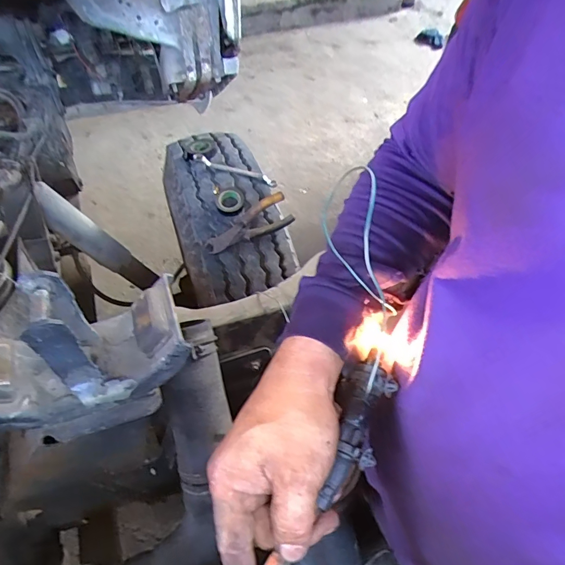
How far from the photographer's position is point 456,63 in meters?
0.290

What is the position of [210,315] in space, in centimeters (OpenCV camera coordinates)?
(-9.6, 4.4, 56.2)

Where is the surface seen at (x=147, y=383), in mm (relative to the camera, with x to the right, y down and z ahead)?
(-137, 103, 424)

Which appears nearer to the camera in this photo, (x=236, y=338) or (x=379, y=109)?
(x=236, y=338)

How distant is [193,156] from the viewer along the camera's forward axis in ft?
2.509

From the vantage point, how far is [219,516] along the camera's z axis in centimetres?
26.4

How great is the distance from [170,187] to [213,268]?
224 millimetres

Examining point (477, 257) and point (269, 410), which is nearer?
point (477, 257)

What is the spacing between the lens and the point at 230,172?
0.764m

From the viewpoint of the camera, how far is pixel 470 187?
0.250 meters

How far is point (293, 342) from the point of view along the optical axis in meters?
0.298

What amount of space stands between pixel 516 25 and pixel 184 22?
840mm

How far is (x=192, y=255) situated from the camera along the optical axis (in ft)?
2.464

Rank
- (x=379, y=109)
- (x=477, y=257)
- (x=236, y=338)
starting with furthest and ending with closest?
(x=379, y=109) → (x=236, y=338) → (x=477, y=257)

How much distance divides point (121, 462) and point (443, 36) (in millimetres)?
2771

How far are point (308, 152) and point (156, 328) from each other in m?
1.637

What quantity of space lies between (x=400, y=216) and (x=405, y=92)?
2.253m

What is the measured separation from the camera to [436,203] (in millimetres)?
362

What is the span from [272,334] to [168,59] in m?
0.696

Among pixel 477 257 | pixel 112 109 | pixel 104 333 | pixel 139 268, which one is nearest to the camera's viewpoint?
pixel 477 257

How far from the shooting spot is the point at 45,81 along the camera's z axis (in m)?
1.059

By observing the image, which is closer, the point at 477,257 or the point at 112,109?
the point at 477,257

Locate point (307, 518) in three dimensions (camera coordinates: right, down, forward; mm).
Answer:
(15, 143, 253)
